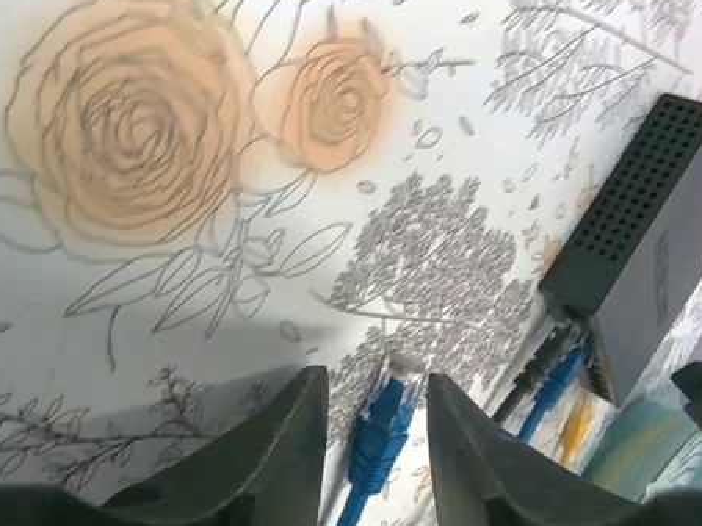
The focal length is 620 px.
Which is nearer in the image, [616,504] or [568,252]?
[616,504]

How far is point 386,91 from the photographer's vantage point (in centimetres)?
13.3

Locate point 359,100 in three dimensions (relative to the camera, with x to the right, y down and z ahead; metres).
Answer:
(0.002, -0.033, 0.128)

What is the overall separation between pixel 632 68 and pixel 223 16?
175 mm

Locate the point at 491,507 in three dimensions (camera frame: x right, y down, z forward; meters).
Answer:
(0.016, 0.028, 0.067)

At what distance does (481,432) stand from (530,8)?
11.4cm

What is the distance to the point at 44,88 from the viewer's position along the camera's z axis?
8.5cm

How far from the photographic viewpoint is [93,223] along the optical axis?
9.7 centimetres

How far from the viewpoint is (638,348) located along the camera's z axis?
0.308 metres

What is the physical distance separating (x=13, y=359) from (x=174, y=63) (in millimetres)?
52

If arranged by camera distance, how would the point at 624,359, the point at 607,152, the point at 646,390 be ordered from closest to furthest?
the point at 607,152 → the point at 624,359 → the point at 646,390

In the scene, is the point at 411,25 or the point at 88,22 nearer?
the point at 88,22

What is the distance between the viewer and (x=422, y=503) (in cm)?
24.9

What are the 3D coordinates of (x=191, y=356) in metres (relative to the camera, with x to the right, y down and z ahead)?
(-0.032, 0.019, 0.123)

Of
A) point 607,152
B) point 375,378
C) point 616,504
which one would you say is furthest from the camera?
point 607,152

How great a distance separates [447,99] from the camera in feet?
0.490

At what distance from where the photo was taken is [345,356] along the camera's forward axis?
0.531ft

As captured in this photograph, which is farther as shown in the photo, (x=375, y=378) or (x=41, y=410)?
(x=375, y=378)

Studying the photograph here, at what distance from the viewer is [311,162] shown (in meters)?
0.125

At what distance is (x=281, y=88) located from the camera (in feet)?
0.371

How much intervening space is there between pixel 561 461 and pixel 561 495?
0.349 meters

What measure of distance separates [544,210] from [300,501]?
0.153 metres

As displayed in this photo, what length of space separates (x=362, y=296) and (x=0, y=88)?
9.5cm
